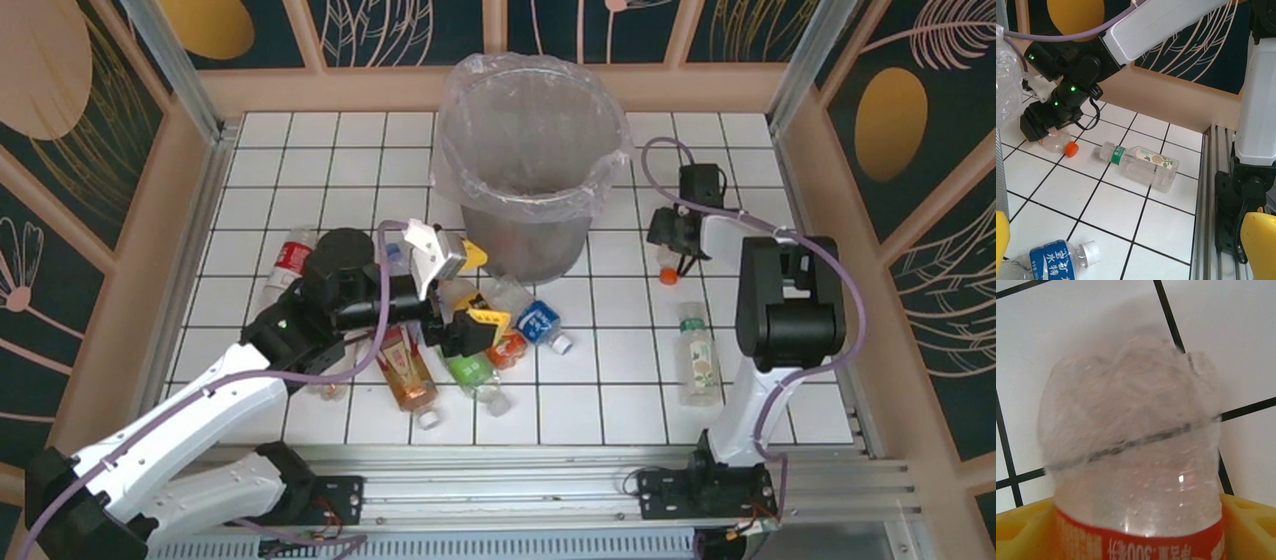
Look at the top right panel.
To center the blue-labelled bottle located at (1054,262) on the gripper's axis, what sideways and vertical motion is required? Report lengths in cm. Just the number. Positive means left and down.
(+8.6, +19.7)
So is the orange cap located at (1071,149) left of the fingers, or right of them?
left
Depth to the orange cap located at (1071,149), please. Report lengths in cm. Just the number.
51.5
